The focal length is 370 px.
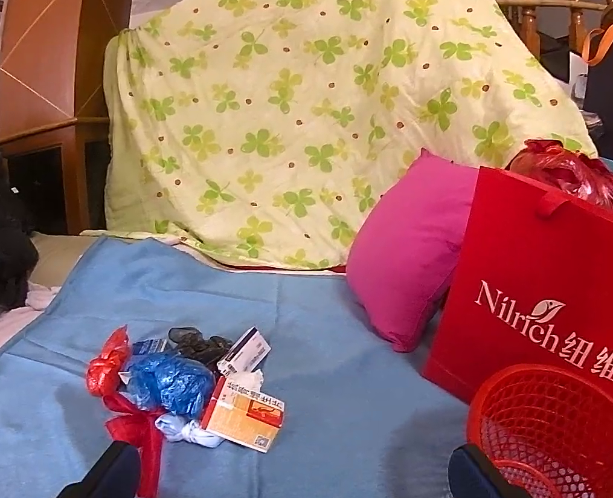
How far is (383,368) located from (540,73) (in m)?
0.780

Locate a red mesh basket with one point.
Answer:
(563, 459)

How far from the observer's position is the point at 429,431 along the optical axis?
42.4 centimetres

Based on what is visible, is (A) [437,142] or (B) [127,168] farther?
(B) [127,168]

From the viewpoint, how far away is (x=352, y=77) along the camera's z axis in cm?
110.6

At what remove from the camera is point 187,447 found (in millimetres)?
368

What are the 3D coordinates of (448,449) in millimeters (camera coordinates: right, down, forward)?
(183, 241, 390)

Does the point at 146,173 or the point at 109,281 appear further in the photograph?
the point at 146,173

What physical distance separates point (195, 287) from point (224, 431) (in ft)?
1.639

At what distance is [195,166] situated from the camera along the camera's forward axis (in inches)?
44.25

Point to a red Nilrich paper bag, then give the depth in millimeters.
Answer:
(570,295), 330 millimeters

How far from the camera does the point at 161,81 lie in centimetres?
111.1

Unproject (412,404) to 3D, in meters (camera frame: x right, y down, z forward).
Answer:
(0.153, 0.212, 0.475)

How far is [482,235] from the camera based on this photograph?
428mm

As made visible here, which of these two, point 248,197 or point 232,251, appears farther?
point 248,197

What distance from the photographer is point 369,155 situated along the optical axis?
41.73 inches

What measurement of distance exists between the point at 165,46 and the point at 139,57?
0.097 metres

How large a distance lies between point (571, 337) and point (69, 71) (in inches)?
54.20

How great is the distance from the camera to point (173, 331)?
0.501 m
